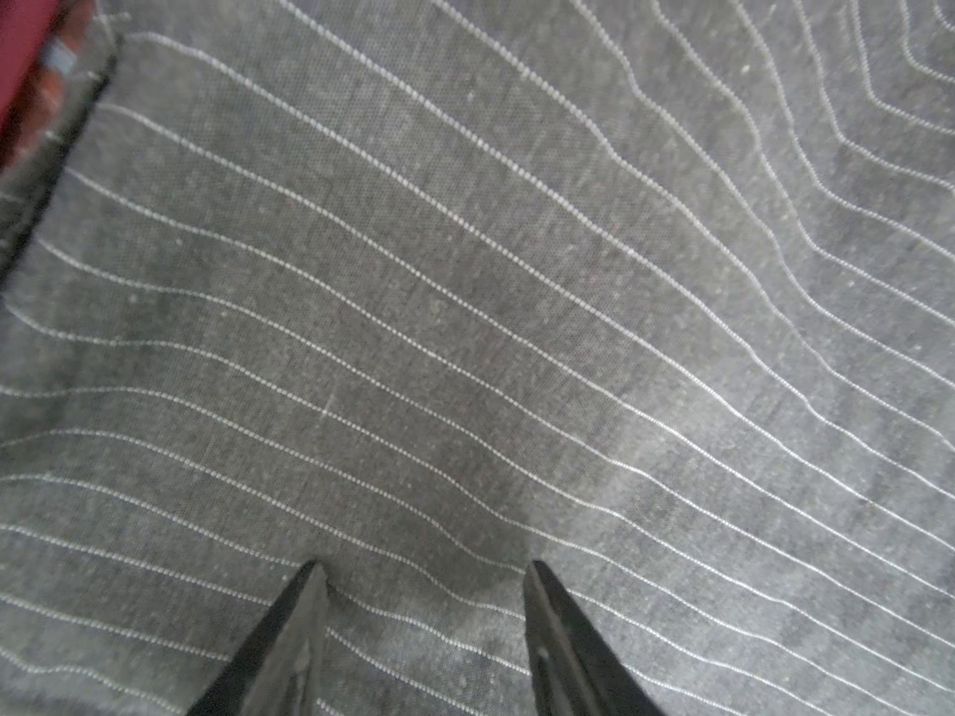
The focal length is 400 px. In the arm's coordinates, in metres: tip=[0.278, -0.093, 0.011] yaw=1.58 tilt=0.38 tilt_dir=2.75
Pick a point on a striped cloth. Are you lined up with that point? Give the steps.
Striped cloth: pixel (421, 292)
Going straight down, the gripper lands at: (417, 571)
Gap right in the image ≈ 0.000 m
Gap up in the image ≈ 0.064 m
Image right, in the arm's axes = (cos(yaw), sin(yaw)) = (cos(1.58), sin(1.58)) = (-0.009, 1.000)
Image up, in the arm's axes = (-sin(yaw), cos(yaw)) = (-1.000, -0.009)
Move = gap right × image right + gap up × image up = 0.000 × (-0.009, 1.000) + 0.064 × (-1.000, -0.009) = (-0.064, -0.001) m
Goal = tip + move = (0.278, -0.093) + (-0.064, -0.001) = (0.214, -0.094) m
Length of the move = √((-0.064)² + (-0.001)²) = 0.064 m
Lined up (within 0.02 m)? 0.064 ≥ 0.02, so no
